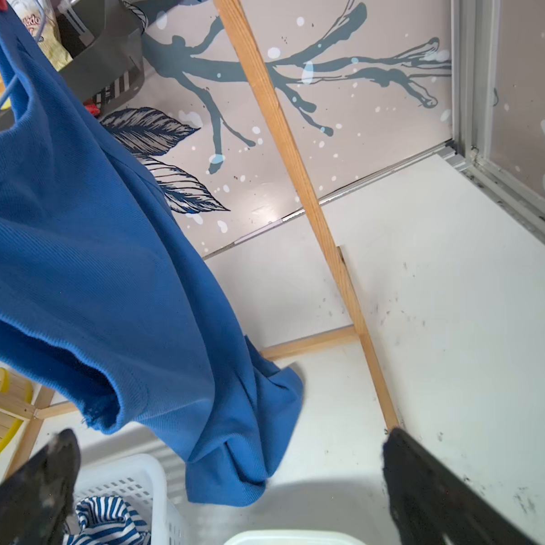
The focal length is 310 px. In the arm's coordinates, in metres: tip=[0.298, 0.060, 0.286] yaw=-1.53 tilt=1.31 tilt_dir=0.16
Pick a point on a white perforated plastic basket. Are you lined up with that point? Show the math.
White perforated plastic basket: pixel (132, 478)
Going straight down, the gripper lands: below the image
Error right in the image ≈ -0.201 m
Error up in the image ≈ 0.057 m
Image right, in the arm's axes = (cos(yaw), sin(yaw)) = (cos(-1.53), sin(-1.53)) = (0.041, -0.999)
Image up, in the arm's axes = (-sin(yaw), cos(yaw)) = (0.999, 0.041)
Move = error right × image right + error up × image up = -0.201 × (0.041, -0.999) + 0.057 × (0.999, 0.041) = (0.049, 0.203) m
Target = tip + move = (0.298, 0.060) + (0.049, 0.203) = (0.347, 0.263) m
Length of the move = √(0.049² + 0.203²) = 0.209 m
Lined up (within 0.02 m)? 0.209 ≥ 0.02, so no
